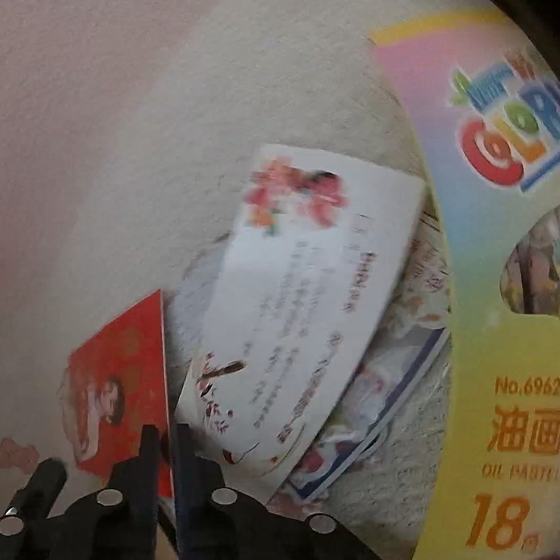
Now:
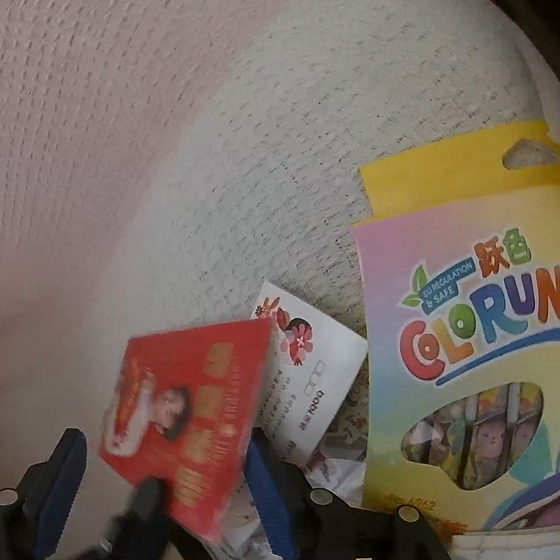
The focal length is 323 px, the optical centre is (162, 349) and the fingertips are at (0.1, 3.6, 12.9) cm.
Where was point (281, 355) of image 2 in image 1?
[301, 221]
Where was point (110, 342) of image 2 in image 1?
[79, 285]
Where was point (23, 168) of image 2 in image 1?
[10, 81]
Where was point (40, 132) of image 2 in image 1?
[35, 39]
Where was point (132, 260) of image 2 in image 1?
[112, 183]
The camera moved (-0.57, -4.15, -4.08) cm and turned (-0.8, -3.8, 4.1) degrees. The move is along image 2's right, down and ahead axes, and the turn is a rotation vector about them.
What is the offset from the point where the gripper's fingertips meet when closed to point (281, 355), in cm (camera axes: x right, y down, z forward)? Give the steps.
Match in image 1: (301, 221)
Lens distortion: too large to triangulate
Depth ≈ 11.2 cm
Right of the camera ≈ 4.4 cm
Down from the camera ≈ 0.2 cm
Offset = (right, down, depth) - fingertips = (4.4, 0.2, 11.2) - (0.1, 3.6, 12.9) = (4.3, -3.4, -1.7) cm
Between the fingers? no
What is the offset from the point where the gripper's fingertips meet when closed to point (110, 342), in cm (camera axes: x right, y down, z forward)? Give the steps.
Match in image 1: (79, 285)
Lens distortion: small
Corrected for the turn = (79, 285) rotated by (0.8, 3.8, -4.1) degrees = (97, 287)
Disparity in y = 287 - 342 = -55 px
Pixels from centre = 287 - 349 = -62 px
Depth = (focal length · move down - pixels from centre · move ahead) / disparity = (323 · (-4.15) - (-62) · (-4.08)) / (-55) = (-1340.45 - 252.96) / (-55) = -1593.41 / (-55) = 29.0 cm
Right of the camera = (x - centre x) · depth / focal length = (110 - 162) · 29.0 / 323 = -4.7 cm
Down from the camera = (y - centre y) · depth / focal length = (342 - 349) · 29.0 / 323 = -0.6 cm
Offset = (right, down, depth) - fingertips = (-4.7, -0.6, 29.0) - (0.1, 3.6, 12.9) = (-4.8, -4.2, 16.1) cm
Between the fingers? no
